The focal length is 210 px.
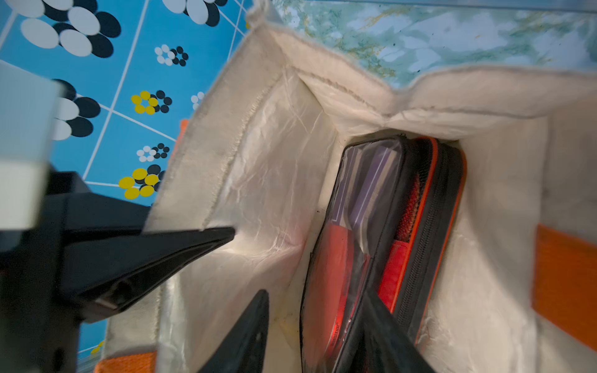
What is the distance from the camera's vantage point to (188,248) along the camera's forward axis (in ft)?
0.43

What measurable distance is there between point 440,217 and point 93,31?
555 millimetres

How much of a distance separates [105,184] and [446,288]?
58.3 centimetres

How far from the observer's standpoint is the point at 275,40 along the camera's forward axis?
4.49 inches

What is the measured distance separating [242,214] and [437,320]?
0.609ft

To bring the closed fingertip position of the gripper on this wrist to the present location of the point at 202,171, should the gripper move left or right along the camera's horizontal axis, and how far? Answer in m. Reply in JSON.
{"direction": "left", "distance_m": 0.067}

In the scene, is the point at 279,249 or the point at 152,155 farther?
the point at 152,155

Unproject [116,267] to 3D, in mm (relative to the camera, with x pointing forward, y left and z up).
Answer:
(99, 91, -37)

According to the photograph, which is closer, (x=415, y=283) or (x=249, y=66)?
(x=249, y=66)

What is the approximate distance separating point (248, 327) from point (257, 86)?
0.385 ft

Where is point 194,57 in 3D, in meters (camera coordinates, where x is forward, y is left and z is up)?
(0.467, 0.255, 0.263)

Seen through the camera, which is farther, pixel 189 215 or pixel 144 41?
pixel 144 41

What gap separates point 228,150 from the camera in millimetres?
137

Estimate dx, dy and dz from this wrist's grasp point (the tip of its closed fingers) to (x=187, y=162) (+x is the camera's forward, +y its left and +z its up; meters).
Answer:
(0.027, 0.071, 0.062)

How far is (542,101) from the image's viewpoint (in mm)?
87

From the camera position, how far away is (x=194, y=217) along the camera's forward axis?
13.5 cm

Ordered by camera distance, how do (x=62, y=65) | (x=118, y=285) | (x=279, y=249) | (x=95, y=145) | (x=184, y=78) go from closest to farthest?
(x=118, y=285) → (x=279, y=249) → (x=62, y=65) → (x=95, y=145) → (x=184, y=78)

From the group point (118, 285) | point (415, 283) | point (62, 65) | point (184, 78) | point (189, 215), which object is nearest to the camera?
point (118, 285)

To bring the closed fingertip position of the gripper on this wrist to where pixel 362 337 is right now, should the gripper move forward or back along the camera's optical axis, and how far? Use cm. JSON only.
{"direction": "back", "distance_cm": 2.4}

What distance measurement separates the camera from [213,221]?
14.6 cm

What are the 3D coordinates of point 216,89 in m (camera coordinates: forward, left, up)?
(0.112, 0.049, 0.047)

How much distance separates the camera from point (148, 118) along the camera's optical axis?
44.2cm

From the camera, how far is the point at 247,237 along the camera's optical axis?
18.7cm

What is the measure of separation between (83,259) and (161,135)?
462mm

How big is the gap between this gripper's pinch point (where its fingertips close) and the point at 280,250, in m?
0.16

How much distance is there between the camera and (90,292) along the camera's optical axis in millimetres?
96

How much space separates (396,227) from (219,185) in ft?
0.54
